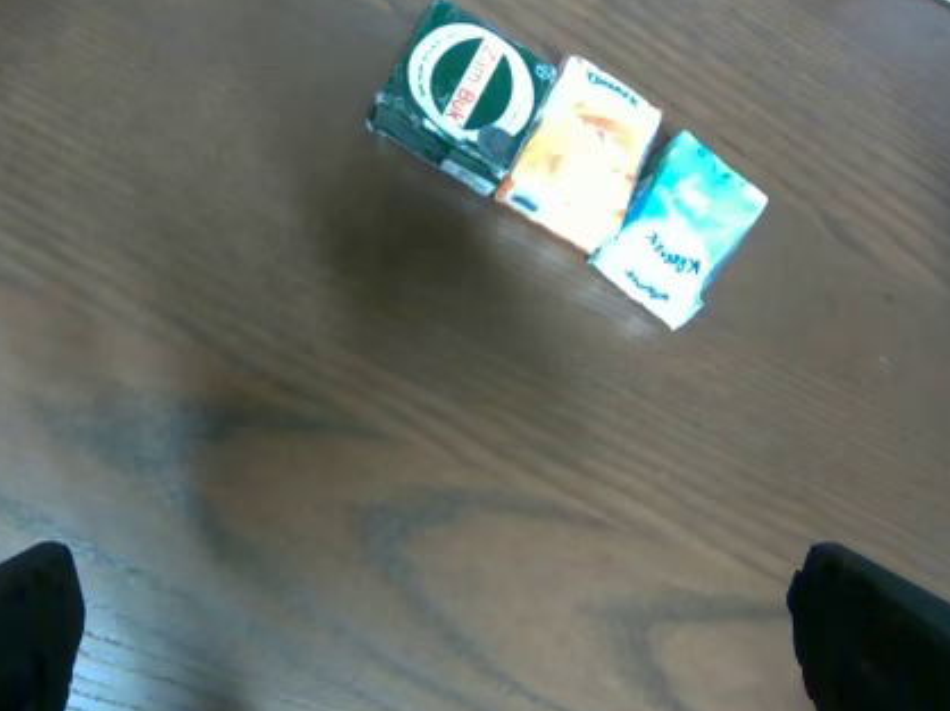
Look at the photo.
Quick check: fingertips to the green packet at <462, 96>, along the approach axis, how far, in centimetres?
25
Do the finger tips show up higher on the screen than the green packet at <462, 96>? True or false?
false
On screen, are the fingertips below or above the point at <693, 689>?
above
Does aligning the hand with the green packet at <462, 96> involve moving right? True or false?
true
